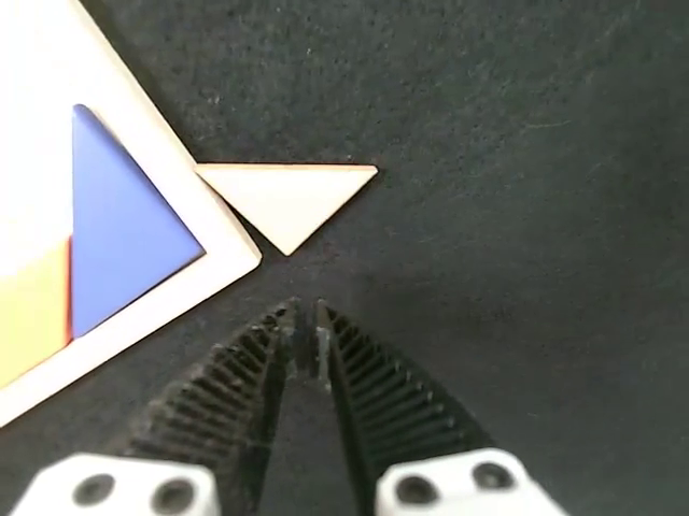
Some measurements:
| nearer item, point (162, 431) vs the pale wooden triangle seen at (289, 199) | Point (162, 431). |
